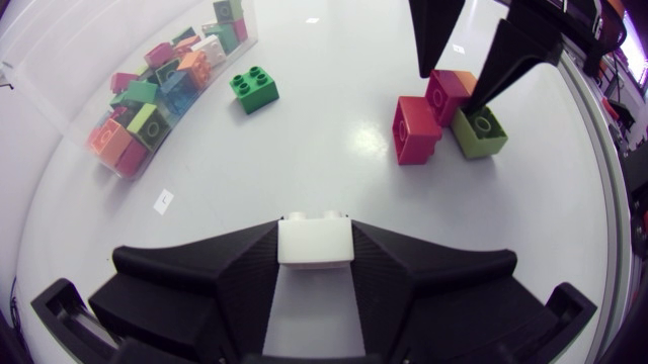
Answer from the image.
the white brick at pixel (x=316, y=243) distance from lens = 9.3 centimetres
line length the white brick at pixel (x=316, y=243) to the green brick at pixel (x=253, y=88) = 13.1 centimetres
the green brick at pixel (x=253, y=88) distance from lens = 17.1 centimetres
far object the surface at (x=413, y=251) vs the surface at (x=243, y=37) = the surface at (x=243, y=37)
